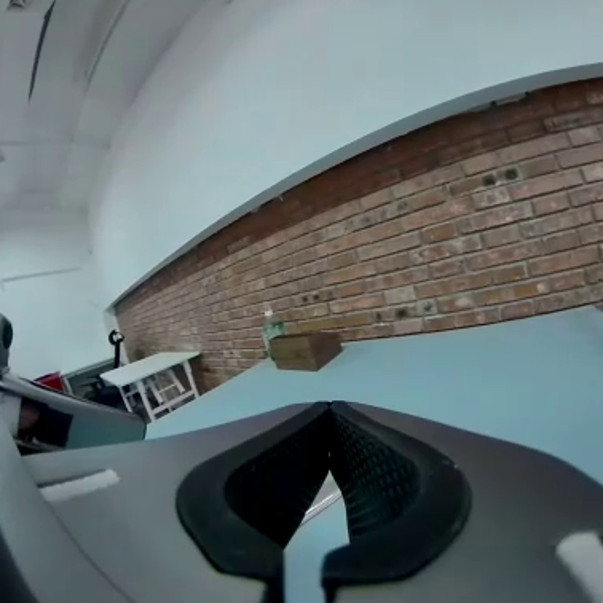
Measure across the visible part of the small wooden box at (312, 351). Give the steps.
Physical size ≈ 23.7 cm
Edges: (270, 351), (338, 351)
Apparent size = 338 − 270 = 68 px
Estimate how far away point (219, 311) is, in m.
1.367
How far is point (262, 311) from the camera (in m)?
1.173
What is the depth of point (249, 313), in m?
1.225
